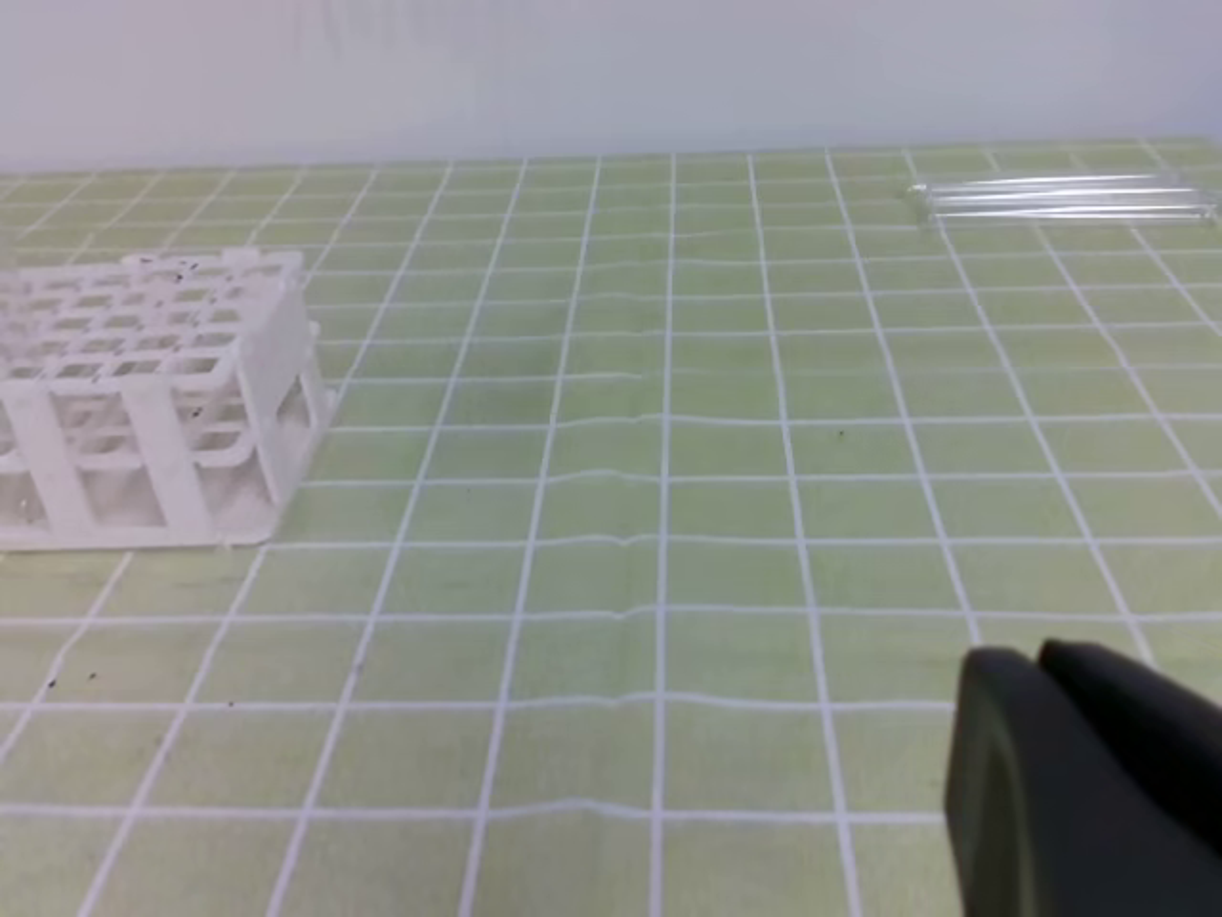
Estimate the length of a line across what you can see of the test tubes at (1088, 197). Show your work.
Real size ≈ 15.0 cm
Edge pixels: (921, 197), (1207, 197)
Size in the image = 1207 − 921 = 286 px
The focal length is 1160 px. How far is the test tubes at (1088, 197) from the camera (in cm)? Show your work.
Depth = focal length × real size / size in the image = 1160 × 15.0 / 286 = 60.8 cm
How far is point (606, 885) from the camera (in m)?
0.285
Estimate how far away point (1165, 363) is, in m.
0.479
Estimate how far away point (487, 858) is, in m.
0.294
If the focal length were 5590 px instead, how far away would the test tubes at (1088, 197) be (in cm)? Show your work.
Depth = focal length × real size / size in the image = 5590 × 15.0 / 286 = 293.2 cm
